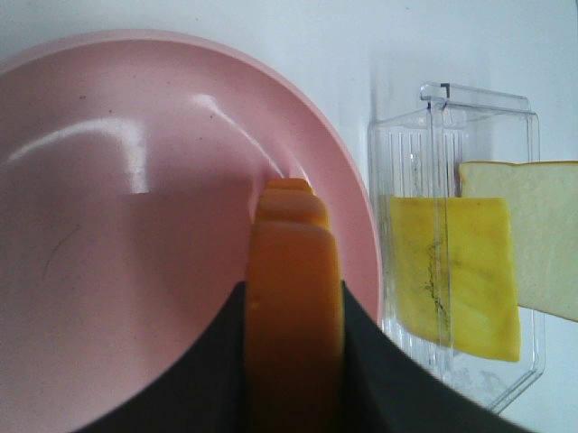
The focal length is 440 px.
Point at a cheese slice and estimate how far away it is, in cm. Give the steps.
Location: (452, 239)
Edge pixels: (451, 199), (459, 349)
Apparent size = √((459 − 451)² + (349 − 199)²) = 150 px
Real size ≈ 7.9 cm
Distance from the camera = focal length × real size ÷ apparent size = 440 × 7.9 ÷ 150 = 23.2 cm
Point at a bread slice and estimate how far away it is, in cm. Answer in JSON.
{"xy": [538, 191], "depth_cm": 29.8}
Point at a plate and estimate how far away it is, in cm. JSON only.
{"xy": [145, 140], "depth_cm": 17.2}
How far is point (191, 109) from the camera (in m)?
0.182
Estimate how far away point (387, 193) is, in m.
0.280
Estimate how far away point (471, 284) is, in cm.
22.7
